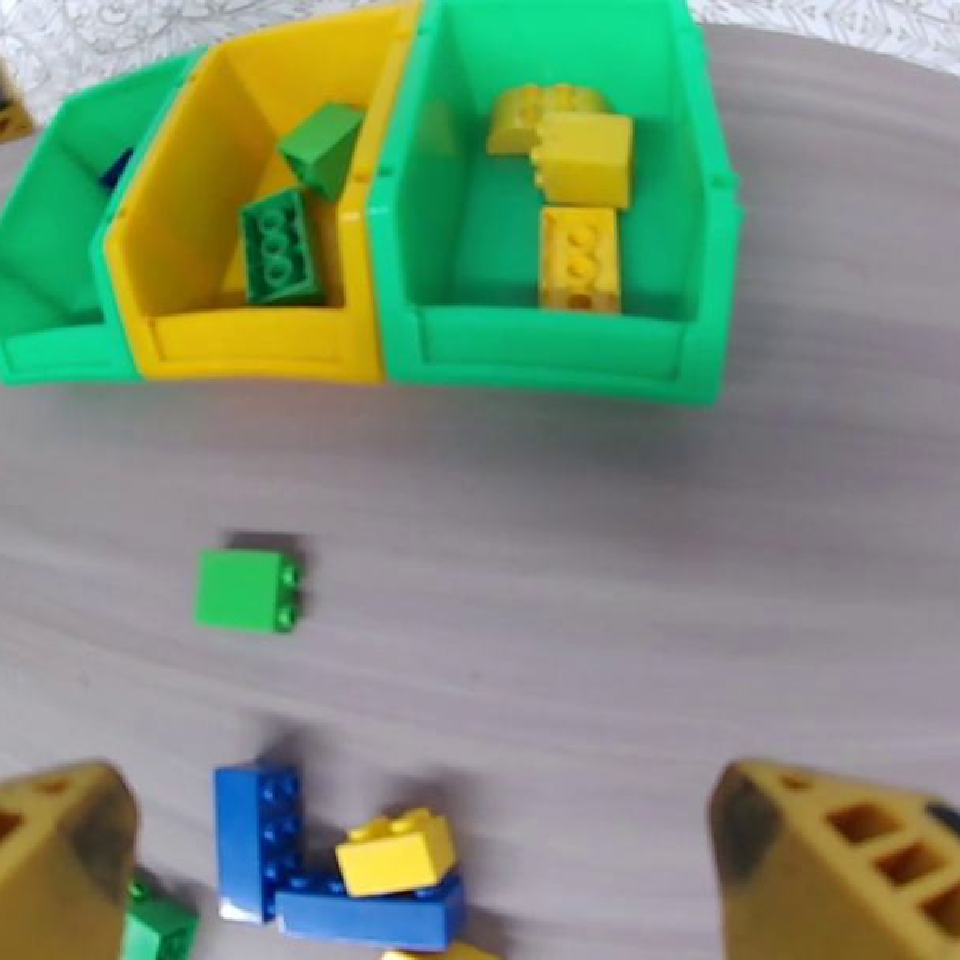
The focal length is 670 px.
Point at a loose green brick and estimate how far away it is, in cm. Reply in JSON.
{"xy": [247, 589], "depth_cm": 25.3}
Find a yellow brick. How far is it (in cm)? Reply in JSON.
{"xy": [397, 855], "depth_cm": 19.4}
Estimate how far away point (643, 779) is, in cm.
20.9
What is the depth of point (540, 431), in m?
0.254
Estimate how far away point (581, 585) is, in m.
0.235
